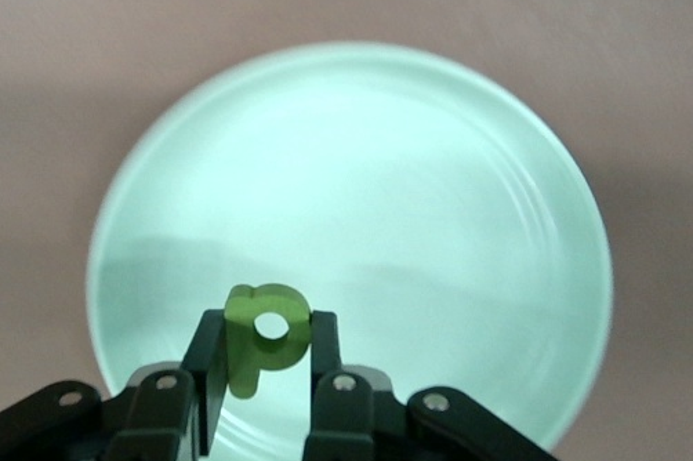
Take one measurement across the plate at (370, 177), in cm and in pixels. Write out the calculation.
Physical span ≈ 19.2 cm
Opposite edges: (105, 199), (609, 263)
Span in pixels = √((609 - 105)² + (263 - 199)²) = 508 px
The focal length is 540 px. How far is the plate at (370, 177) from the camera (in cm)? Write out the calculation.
Distance from the camera = focal length × physical span / span in pixels = 540 × 19.2 / 508 = 20.4 cm
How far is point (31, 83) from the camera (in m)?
0.214
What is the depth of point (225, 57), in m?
0.212
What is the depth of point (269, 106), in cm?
20.4
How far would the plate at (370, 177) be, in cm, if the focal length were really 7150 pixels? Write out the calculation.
Distance from the camera = focal length × physical span / span in pixels = 7150 × 19.2 / 508 = 270.2 cm
